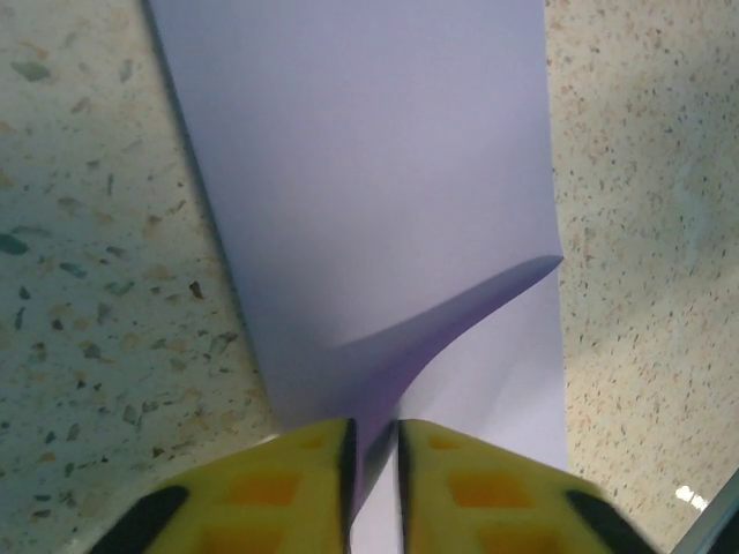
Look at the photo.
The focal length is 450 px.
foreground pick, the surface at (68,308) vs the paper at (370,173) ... the surface at (68,308)
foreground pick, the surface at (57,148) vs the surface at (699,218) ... the surface at (57,148)
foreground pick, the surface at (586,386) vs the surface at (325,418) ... the surface at (325,418)
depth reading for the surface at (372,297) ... 4.2 inches
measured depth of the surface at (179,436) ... 3.5 inches
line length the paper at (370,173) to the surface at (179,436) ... 2.7 inches
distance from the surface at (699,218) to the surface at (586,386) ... 3.5 inches
